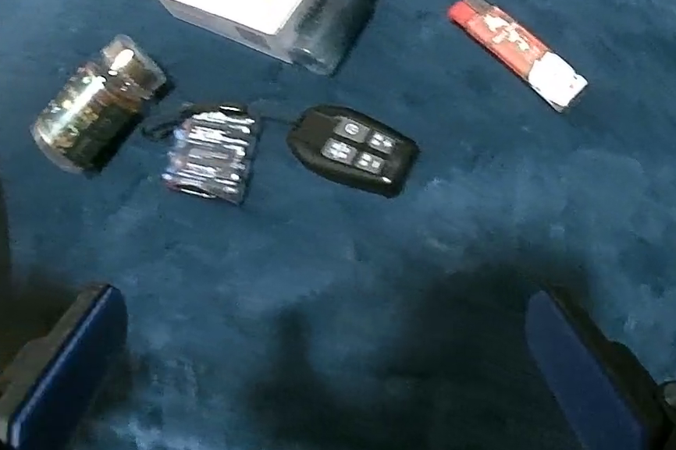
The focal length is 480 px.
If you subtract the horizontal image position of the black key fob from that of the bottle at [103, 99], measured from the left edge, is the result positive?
no

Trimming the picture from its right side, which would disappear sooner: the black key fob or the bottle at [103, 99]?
the black key fob

